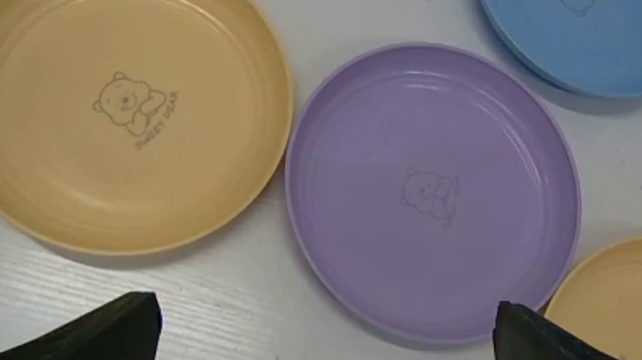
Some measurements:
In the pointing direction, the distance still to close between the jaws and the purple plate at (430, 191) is 21.3 cm.
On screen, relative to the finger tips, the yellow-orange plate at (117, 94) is higher.
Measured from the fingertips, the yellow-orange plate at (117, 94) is 29.7 cm away.
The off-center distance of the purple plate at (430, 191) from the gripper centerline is 6.0 cm to the right.
